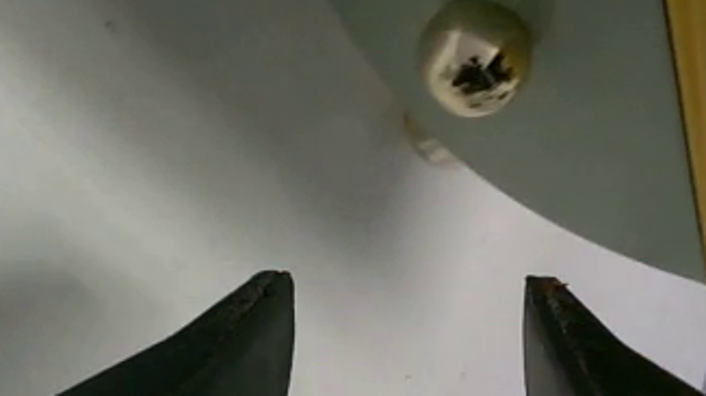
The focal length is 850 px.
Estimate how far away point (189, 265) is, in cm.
19.5
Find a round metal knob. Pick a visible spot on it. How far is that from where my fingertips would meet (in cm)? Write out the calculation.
Where the fingertips would meet: pixel (405, 292), depth ≈ 14.9 cm
Round metal knob: pixel (475, 46), depth ≈ 16.5 cm
Forward = object depth - fingertip depth = 16.5 - 14.9 = 1.6 cm
Right of the fingertips ≈ 1.3 cm
Down from the fingertips ≈ -4.6 cm
Straight-line distance = sqrt(forward^2 + right^2 + down^2) = sqrt(1.6^2 + 1.3^2 + (-4.6)^2) = 5.0 cm
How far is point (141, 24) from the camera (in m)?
0.17
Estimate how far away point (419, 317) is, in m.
0.30
